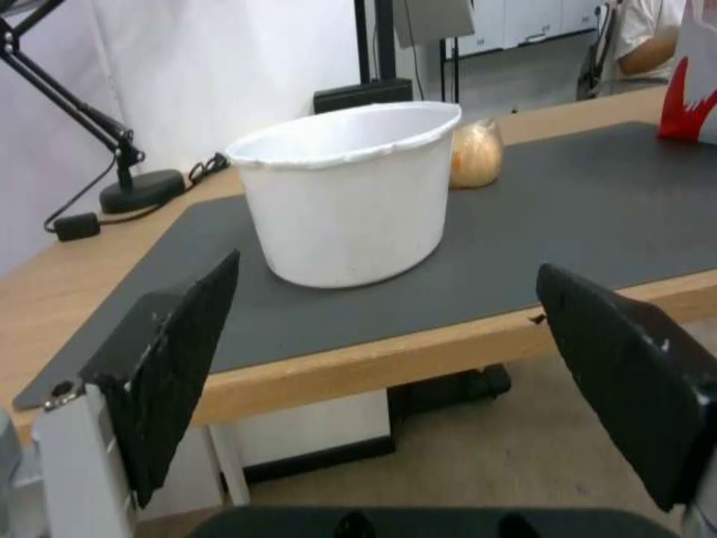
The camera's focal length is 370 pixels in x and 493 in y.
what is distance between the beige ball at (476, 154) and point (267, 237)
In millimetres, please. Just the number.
276
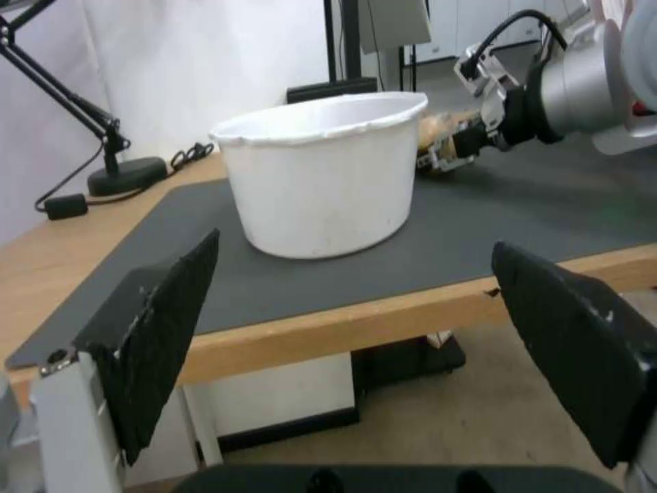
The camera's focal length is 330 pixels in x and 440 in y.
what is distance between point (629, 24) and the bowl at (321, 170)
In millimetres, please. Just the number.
266
